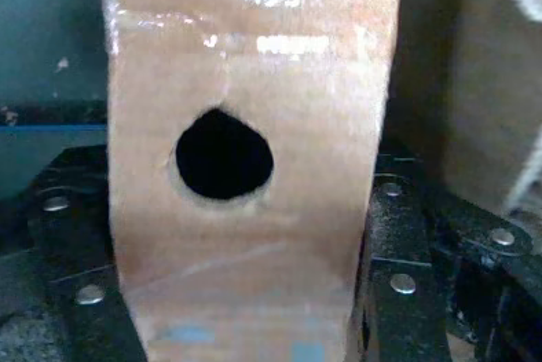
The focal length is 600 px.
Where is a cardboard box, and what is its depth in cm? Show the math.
Pixel: (253, 43)
Opposite edges: (109, 77), (387, 77)
Apparent size = 387 - 109 = 278 px
Actual size ~ 4.7 cm
Distance = focal length * actual size / apparent size = 600 * 4.7 / 278 = 10.1 cm
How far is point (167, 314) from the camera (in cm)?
11.4
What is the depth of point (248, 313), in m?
0.11
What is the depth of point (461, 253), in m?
0.10
